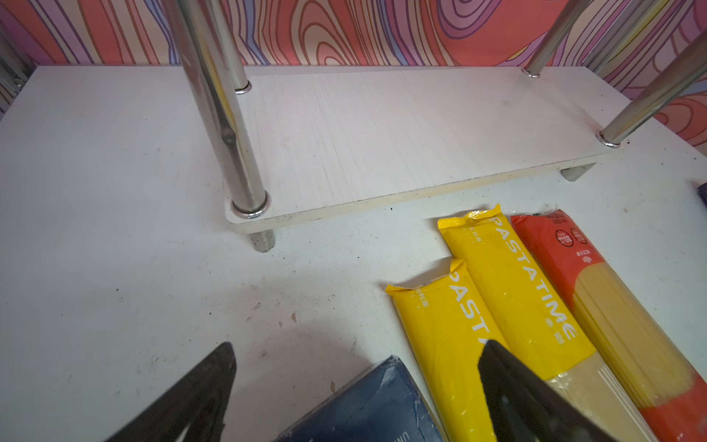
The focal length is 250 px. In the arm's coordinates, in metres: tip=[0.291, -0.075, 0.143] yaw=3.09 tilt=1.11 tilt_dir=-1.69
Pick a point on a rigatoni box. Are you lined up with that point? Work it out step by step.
Rigatoni box: at (375, 405)
Going straight down, the gripper lands at: (330, 388)
Error right in the image ~ 0.021 m
Error up in the image ~ -0.012 m
Image right, in the arm's axes = (cos(yaw), sin(yaw)) = (cos(3.09), sin(3.09)) = (-0.999, 0.052)
Image up, in the arm's axes = (-sin(yaw), cos(yaw)) = (-0.052, -0.999)
Move = error right * image right + error up * image up = 0.021 * (-0.999, 0.052) + (-0.012) * (-0.052, -0.999) = (-0.020, 0.013) m
New position = tip + move = (0.291, -0.075) + (-0.020, 0.013) = (0.271, -0.062) m
Length of the move = sqrt((-0.020)**2 + 0.013**2) = 0.024 m
Lined up (within 0.02 m)? 0.024 >= 0.02, so no
